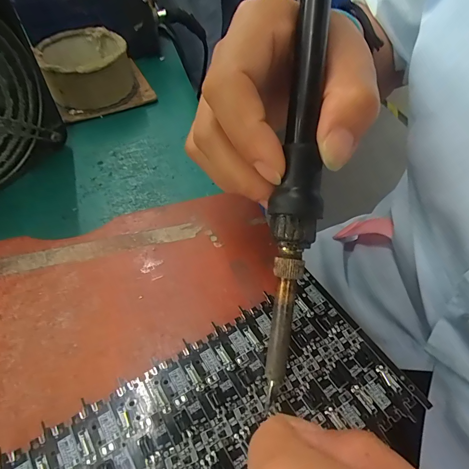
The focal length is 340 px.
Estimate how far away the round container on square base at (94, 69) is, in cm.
35.4
